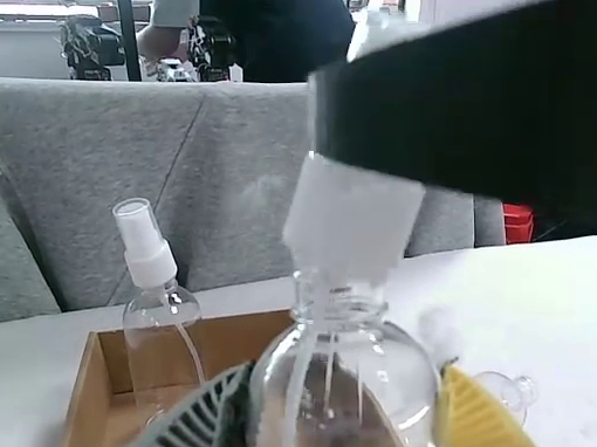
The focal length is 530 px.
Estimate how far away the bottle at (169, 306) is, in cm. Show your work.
Real size ≈ 4.1 cm
Opposite edges: (123, 314), (197, 302)
Size in pixels = sqrt((197 - 123)^2 + (314 - 302)^2) = 75 px
Distance = focal length * real size / size in pixels = 530 * 4.1 / 75 = 29.0 cm
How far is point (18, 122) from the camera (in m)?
0.418
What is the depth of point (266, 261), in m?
0.529
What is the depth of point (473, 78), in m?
0.057
